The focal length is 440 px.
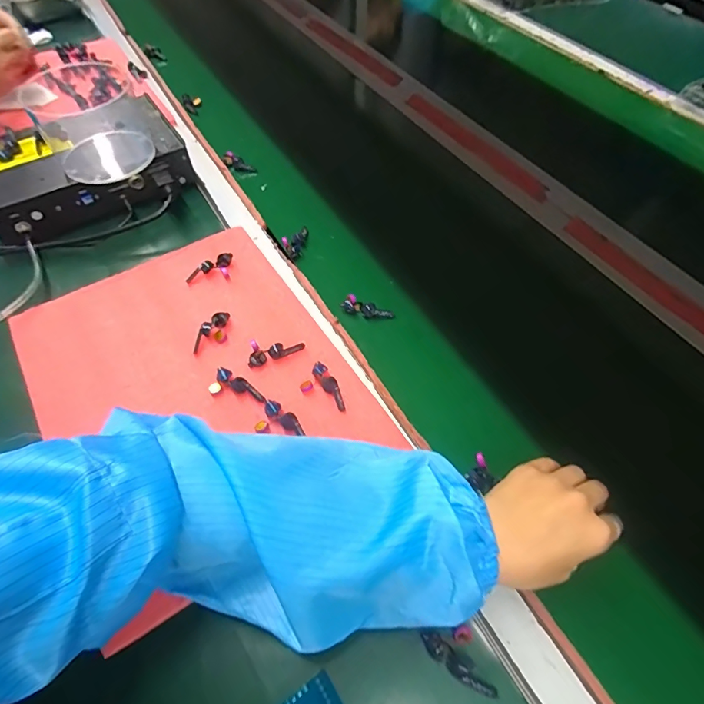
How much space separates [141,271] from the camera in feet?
1.601

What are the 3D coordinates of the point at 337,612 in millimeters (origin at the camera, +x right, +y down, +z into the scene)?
(-8, 153, 255)

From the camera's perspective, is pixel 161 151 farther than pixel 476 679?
Yes

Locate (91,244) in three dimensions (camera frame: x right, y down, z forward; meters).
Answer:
(-0.302, -0.124, 0.506)

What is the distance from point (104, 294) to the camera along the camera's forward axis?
0.473m

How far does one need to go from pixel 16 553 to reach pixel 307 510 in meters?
0.139

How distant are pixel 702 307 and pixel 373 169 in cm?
104.8

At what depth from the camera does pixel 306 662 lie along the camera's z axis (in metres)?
0.300

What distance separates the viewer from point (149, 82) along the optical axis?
74.2cm

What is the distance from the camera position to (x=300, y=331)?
0.437 m

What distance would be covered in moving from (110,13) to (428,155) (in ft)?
2.777

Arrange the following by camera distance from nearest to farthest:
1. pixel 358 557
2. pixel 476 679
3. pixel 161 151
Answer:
pixel 358 557 → pixel 476 679 → pixel 161 151

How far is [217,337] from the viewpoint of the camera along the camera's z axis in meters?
0.434

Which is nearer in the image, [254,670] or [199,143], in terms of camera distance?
[254,670]

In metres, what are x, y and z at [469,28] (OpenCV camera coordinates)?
(0.305, -0.837, 1.128)

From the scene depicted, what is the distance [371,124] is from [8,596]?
4.498 feet

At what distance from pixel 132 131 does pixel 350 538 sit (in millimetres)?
562

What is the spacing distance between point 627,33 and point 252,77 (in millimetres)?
927

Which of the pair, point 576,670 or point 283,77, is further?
point 283,77

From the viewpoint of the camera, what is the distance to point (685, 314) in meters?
0.495

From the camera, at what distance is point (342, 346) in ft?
1.441

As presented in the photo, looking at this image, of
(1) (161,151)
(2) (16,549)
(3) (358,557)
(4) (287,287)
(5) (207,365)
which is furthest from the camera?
(1) (161,151)

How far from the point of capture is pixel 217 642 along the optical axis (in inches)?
12.21
